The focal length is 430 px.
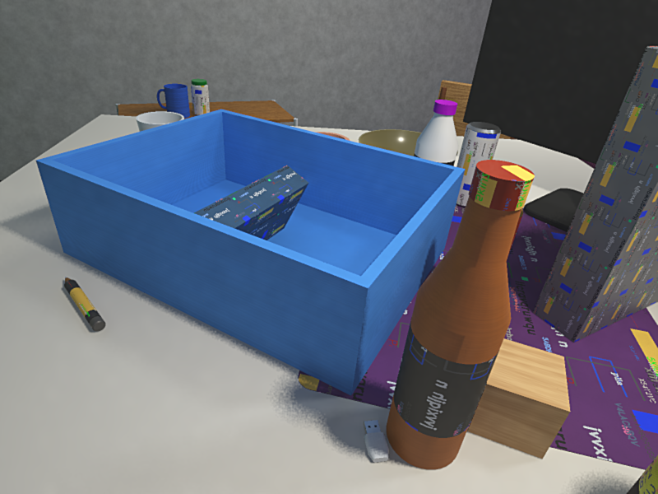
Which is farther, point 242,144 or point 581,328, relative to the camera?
point 242,144

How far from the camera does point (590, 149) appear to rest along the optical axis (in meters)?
0.688

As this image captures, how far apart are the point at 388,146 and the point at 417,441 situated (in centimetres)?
68.7

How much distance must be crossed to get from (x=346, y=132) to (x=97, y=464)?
883 millimetres

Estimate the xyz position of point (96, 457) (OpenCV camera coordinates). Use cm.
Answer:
(-17.2, 15.5, 31.4)

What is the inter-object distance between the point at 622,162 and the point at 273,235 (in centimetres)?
40.6

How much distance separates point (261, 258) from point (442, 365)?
6.66 inches

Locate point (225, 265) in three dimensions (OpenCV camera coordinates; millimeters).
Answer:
(-93, 17, 384)

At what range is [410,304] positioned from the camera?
0.493 metres

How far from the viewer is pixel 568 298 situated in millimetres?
453

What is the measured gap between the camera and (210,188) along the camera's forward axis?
0.709 m

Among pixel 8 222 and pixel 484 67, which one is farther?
pixel 484 67

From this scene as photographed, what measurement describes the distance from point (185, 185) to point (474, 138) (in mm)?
457

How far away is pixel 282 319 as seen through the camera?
37.7 cm

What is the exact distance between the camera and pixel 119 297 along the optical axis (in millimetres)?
466

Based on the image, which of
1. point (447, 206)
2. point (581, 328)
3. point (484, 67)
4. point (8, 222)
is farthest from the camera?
point (484, 67)

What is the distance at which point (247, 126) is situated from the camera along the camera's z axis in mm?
669

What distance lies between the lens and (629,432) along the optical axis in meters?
0.367

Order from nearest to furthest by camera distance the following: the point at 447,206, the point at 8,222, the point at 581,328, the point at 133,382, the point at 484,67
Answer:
the point at 133,382, the point at 581,328, the point at 447,206, the point at 8,222, the point at 484,67

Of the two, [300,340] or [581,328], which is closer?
[300,340]

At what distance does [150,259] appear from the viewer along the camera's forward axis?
1.440ft

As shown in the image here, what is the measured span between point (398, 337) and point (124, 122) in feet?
2.797

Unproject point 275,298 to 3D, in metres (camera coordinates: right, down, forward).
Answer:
(-0.047, 0.045, 0.370)
